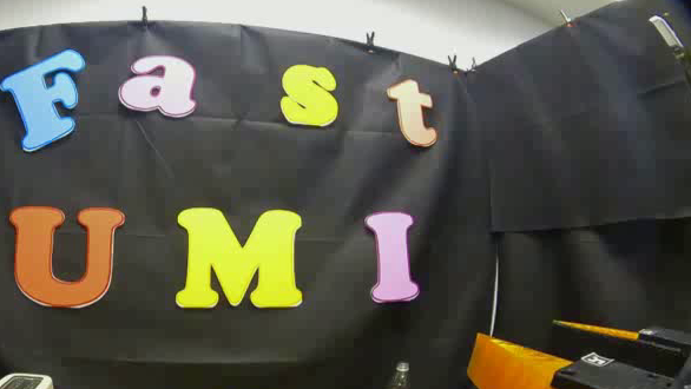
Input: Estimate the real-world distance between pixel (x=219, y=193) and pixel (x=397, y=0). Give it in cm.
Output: roughly 122.9 centimetres
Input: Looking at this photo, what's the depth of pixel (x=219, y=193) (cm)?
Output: roughly 91.4 centimetres
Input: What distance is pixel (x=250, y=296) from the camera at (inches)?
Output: roughly 34.6 inches
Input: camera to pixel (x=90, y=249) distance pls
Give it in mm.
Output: roughly 729 millimetres
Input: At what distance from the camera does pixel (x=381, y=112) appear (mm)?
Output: roughly 1179 millimetres
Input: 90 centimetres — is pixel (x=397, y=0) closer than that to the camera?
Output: nope
